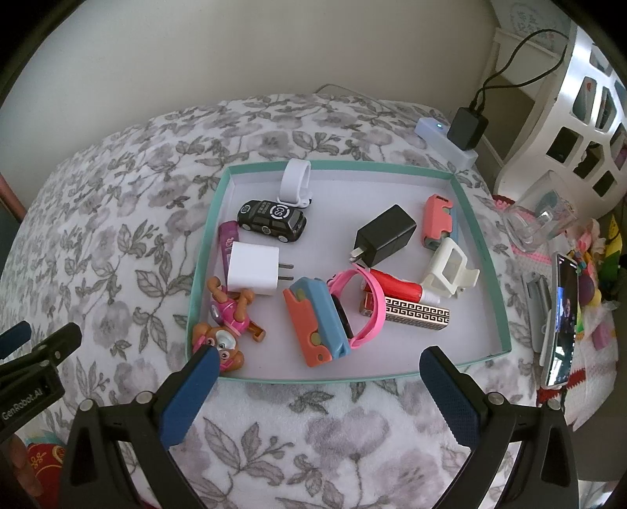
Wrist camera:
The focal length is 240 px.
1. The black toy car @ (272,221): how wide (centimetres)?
Roughly 3.4 centimetres.
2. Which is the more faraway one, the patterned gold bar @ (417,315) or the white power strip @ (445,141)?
The white power strip.
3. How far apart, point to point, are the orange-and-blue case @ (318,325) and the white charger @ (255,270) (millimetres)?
Roughly 67 millimetres.
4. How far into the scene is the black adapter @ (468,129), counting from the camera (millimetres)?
Roughly 256 millimetres.
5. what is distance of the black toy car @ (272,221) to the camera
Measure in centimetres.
Roughly 22.2 centimetres.
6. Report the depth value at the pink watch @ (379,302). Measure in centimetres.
Roughly 17.6 centimetres.
